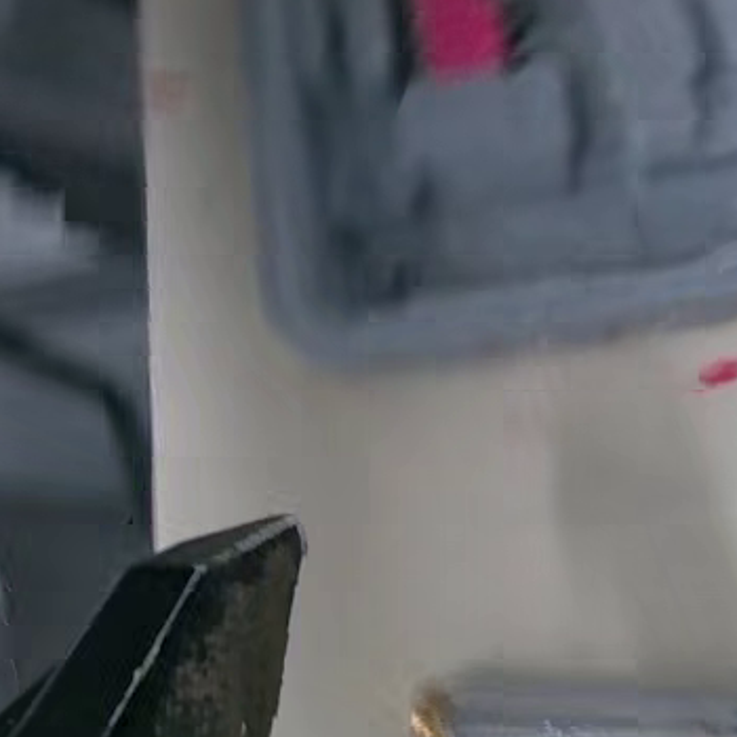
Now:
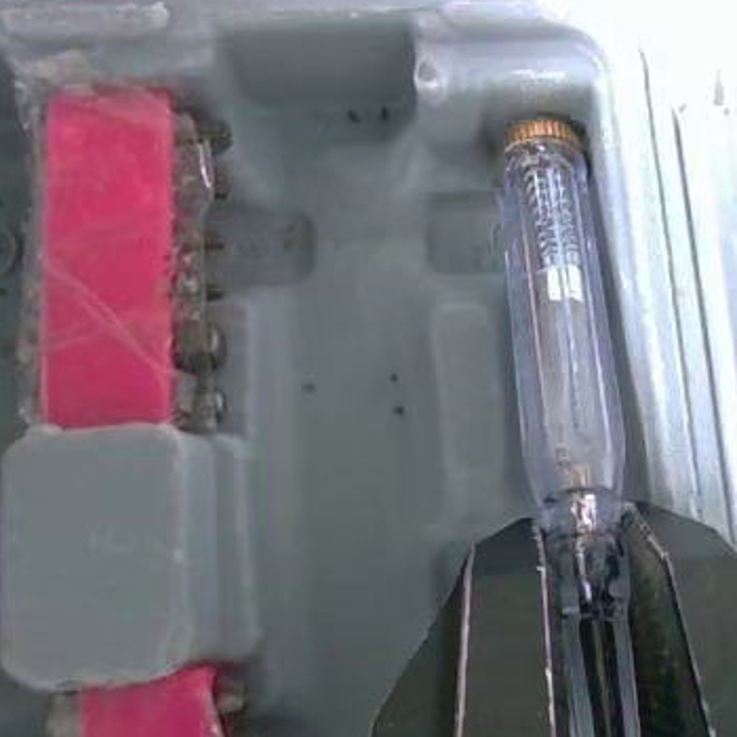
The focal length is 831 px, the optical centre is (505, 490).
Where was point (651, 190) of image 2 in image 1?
out of view
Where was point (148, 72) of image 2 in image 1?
out of view
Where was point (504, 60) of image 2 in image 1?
out of view
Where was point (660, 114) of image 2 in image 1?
out of view
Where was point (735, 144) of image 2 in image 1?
out of view
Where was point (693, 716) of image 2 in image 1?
on the gripper
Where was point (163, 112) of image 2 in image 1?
out of view
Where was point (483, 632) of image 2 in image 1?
on the gripper
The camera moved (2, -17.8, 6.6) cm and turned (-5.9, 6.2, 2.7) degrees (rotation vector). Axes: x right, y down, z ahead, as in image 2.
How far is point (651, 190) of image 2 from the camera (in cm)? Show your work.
In image 1: out of view, so can't triangulate
Depth by eye ~ 10.7 cm
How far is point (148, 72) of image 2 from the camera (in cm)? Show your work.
In image 1: out of view, so can't triangulate
Depth by eye ~ 10.6 cm
